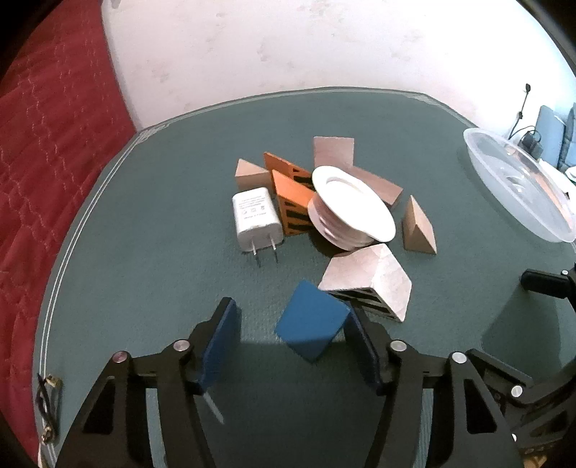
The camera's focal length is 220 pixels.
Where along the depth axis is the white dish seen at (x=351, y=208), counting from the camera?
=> ~12.8 centimetres
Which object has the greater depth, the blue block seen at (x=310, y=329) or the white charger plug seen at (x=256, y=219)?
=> the white charger plug
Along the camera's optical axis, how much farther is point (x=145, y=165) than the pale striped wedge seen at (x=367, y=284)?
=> ~17.3 centimetres
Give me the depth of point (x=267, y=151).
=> ~24.3 centimetres
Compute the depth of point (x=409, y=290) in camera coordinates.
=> ~12.0 centimetres
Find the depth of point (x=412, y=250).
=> ~14.2 centimetres
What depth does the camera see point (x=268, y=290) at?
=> ~13.7 centimetres
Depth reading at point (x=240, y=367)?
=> ~10.8 centimetres
